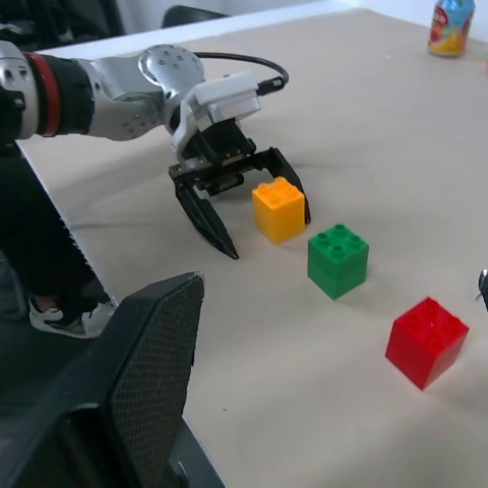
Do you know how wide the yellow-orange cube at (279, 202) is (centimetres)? That'd be about 4.3 cm.
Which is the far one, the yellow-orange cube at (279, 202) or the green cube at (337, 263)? The yellow-orange cube is farther.
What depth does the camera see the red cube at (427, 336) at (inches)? The depth is 8.5 in.
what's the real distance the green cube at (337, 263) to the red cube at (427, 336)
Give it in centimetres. Somewhere around 7.3 cm.
